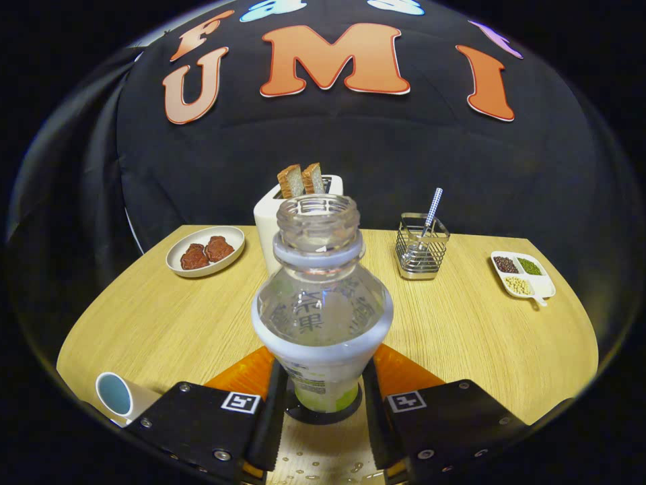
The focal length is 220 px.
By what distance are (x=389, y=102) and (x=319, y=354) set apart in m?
0.536

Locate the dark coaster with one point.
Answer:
(319,415)

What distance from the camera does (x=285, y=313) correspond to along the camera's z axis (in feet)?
0.265

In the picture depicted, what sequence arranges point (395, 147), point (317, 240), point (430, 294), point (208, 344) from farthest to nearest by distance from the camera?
1. point (395, 147)
2. point (430, 294)
3. point (208, 344)
4. point (317, 240)

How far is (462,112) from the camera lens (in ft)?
1.143

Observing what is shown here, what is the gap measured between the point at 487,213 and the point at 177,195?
100.6 cm

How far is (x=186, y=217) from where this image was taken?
72.2cm

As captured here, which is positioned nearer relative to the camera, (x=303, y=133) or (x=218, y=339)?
(x=218, y=339)

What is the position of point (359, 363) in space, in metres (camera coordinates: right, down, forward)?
(0.016, 0.062, 0.084)

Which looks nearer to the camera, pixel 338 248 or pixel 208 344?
pixel 338 248

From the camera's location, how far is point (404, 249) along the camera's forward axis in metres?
0.383

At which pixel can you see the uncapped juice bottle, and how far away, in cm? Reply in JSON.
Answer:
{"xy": [321, 316], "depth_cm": 7.8}

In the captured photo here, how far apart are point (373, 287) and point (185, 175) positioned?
77.7 cm

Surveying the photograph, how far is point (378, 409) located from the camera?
62 mm

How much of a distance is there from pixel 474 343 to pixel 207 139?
0.821m

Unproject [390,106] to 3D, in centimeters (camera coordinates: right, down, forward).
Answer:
(14.9, -35.3, 38.8)

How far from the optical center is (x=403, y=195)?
0.508 meters

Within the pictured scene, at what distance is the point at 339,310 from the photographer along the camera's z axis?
79 mm

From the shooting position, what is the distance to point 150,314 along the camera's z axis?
0.303m
